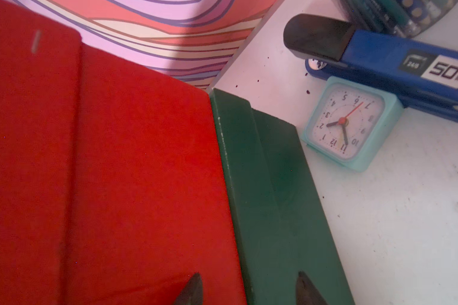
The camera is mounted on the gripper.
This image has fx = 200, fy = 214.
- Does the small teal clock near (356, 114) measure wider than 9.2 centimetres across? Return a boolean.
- false
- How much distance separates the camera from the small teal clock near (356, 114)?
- about 16.4 centimetres
